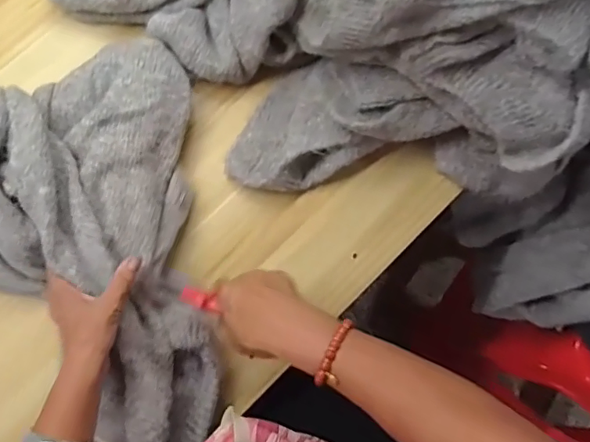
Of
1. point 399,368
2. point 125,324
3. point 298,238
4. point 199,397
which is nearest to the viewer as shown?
point 399,368

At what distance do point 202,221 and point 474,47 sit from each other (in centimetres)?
37.7

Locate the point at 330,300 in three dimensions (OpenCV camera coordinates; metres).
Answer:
(0.037, 0.095, 0.677)

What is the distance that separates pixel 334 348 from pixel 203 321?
0.653 ft

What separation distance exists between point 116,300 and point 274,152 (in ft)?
0.917

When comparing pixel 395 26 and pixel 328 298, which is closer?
pixel 395 26

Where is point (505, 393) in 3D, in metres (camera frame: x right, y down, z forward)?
(0.430, 0.356, 1.256)

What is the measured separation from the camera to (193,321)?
0.589 meters

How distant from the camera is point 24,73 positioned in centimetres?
63.9

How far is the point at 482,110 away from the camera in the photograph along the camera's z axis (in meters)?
0.617

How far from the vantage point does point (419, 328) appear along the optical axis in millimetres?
1383

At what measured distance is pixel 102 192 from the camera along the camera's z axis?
58.3 centimetres

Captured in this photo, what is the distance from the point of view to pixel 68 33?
0.651m

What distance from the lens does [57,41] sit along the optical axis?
2.130ft

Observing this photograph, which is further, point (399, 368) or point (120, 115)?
point (120, 115)

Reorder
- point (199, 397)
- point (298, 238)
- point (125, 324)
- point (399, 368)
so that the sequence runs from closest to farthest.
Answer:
point (399, 368) → point (125, 324) → point (199, 397) → point (298, 238)

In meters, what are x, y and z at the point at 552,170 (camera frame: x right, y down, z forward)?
(0.331, -0.073, 0.748)

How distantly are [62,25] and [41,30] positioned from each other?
0.033 metres

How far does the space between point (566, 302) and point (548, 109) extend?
39.4cm

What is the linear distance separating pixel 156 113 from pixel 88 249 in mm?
182

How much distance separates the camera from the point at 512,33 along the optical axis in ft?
1.880

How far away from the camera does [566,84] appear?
60.9 centimetres

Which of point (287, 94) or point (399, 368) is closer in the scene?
point (399, 368)
